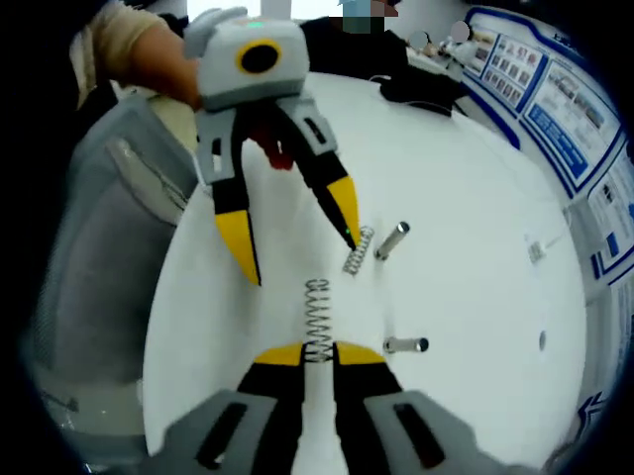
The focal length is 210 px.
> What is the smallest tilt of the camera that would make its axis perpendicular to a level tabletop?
28 deg.
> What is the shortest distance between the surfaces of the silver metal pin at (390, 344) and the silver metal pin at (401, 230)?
8.1 cm.
